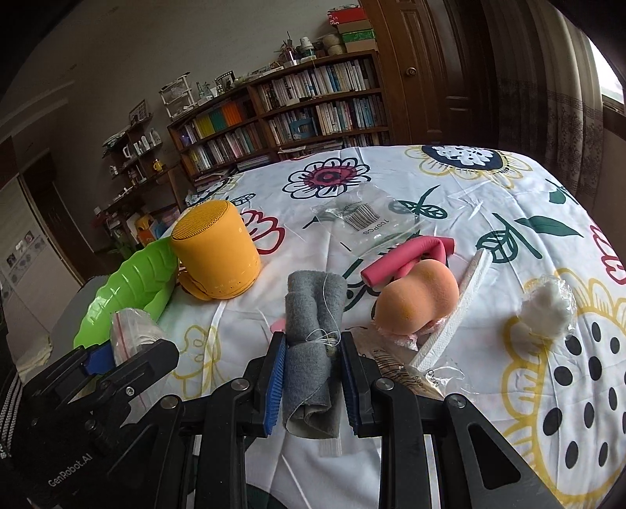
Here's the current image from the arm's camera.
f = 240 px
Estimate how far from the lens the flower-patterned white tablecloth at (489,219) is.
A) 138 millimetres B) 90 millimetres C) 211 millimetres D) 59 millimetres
C)
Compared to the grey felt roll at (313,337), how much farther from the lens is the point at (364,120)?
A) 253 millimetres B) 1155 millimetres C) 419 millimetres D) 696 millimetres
B)
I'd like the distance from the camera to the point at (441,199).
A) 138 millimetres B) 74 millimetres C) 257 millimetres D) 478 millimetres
C)
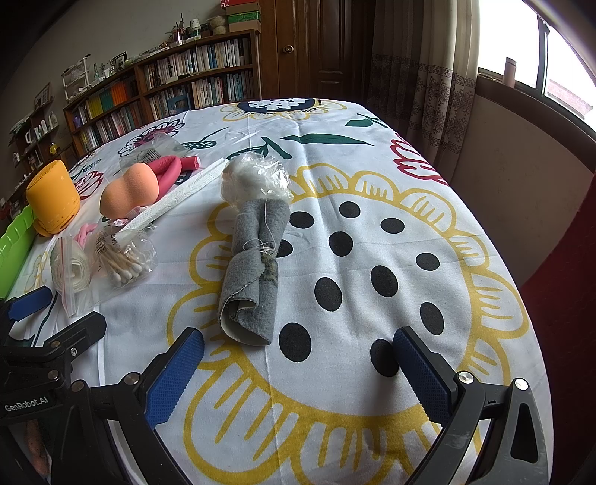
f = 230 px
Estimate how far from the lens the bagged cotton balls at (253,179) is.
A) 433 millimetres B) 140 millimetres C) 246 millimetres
B)
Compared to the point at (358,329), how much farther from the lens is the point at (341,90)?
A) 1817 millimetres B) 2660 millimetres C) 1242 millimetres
C)
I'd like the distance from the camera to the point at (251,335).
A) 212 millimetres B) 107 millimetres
B)
